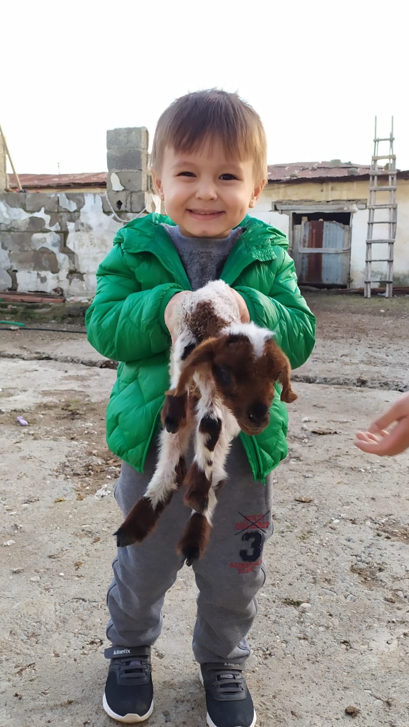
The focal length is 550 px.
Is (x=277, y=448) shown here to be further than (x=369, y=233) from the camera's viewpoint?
No

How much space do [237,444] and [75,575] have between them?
1.31m

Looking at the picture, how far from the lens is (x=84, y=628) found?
86.4 inches

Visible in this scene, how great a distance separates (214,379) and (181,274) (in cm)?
60

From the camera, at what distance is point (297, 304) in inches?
65.3

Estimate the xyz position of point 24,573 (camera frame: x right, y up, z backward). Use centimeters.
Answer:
(-83, -97, -254)

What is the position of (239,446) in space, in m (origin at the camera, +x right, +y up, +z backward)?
(0.11, -0.25, -1.68)

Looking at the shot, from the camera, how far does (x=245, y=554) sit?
172 cm

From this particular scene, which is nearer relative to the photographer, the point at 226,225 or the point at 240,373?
the point at 240,373

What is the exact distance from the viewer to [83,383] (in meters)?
5.57

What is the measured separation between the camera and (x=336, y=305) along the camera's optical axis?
1226 centimetres

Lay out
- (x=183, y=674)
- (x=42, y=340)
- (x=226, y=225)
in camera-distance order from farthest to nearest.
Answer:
(x=42, y=340)
(x=183, y=674)
(x=226, y=225)

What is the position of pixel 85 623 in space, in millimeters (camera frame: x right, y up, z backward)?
(-480, -1048, -2217)

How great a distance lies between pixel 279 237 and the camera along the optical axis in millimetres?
1759

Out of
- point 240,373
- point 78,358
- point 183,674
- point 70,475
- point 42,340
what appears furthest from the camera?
point 42,340

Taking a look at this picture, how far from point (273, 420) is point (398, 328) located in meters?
8.03

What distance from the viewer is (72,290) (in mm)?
9850

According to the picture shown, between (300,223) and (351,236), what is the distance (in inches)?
63.0

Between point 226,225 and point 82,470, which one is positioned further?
point 82,470

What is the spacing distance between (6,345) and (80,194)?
127 inches

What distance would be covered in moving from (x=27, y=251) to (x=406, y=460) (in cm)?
815

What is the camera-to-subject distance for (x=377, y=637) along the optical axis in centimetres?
214

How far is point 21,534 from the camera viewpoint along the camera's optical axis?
9.36 feet
